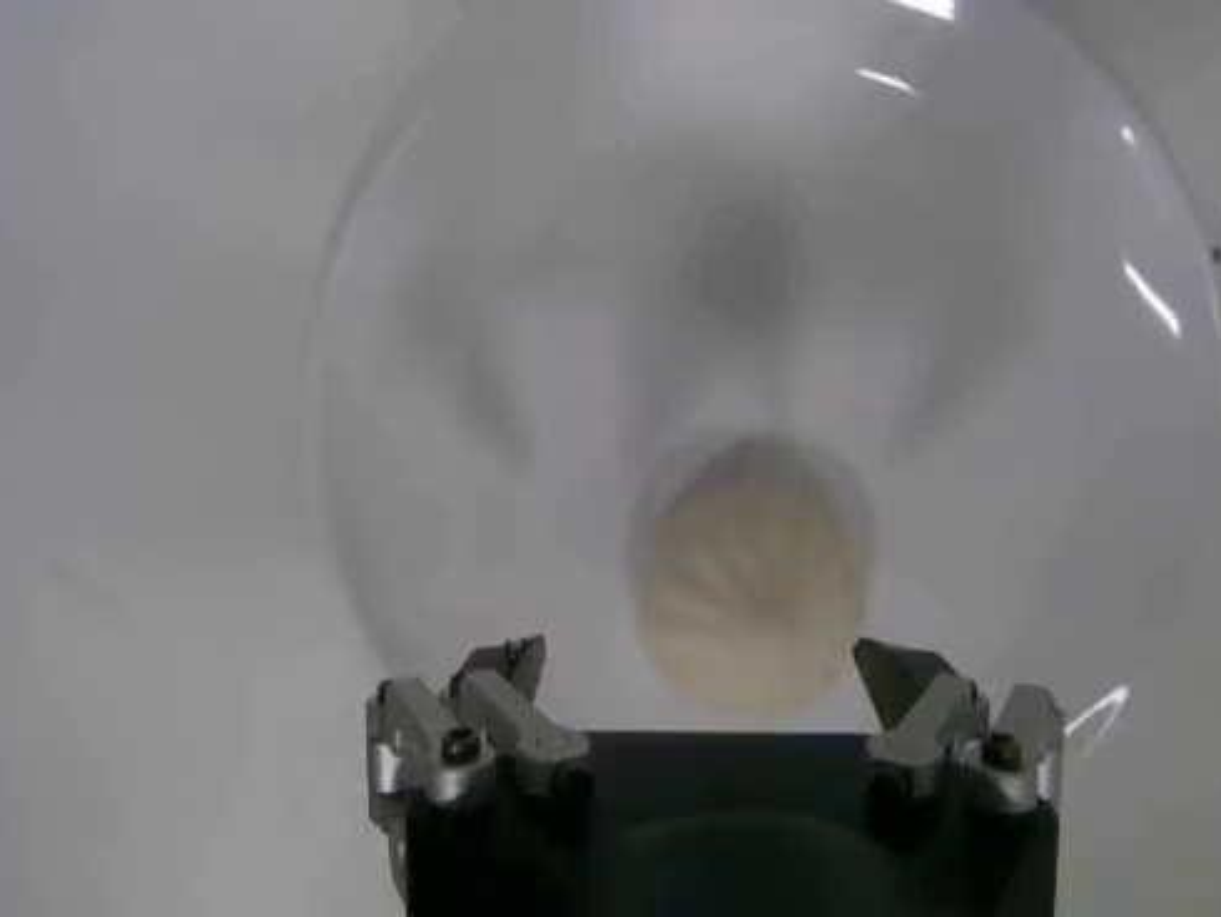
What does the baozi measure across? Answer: Somewhere near 3.6 inches.
